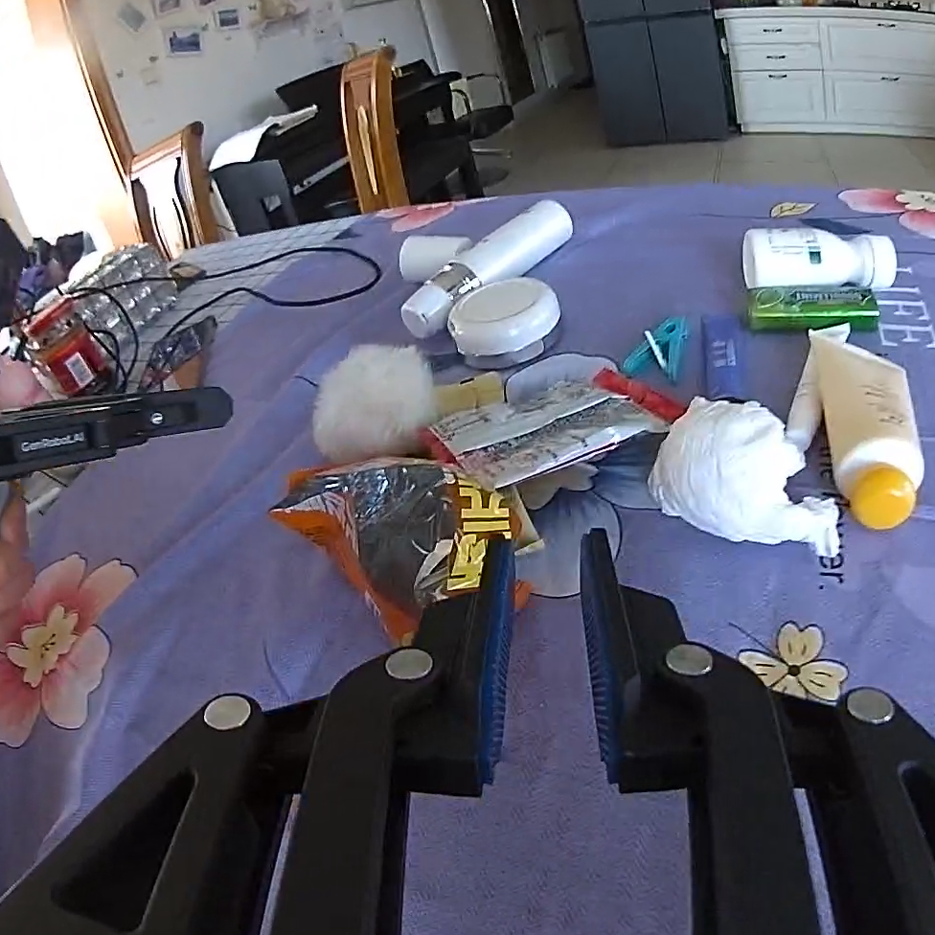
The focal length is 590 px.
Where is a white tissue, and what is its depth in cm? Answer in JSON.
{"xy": [724, 463], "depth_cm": 20.7}
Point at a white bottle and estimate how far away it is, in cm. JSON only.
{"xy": [868, 407], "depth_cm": 22.4}
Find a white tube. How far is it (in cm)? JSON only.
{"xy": [804, 416], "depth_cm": 25.4}
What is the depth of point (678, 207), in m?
0.49
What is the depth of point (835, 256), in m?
0.32
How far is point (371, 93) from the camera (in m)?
1.18
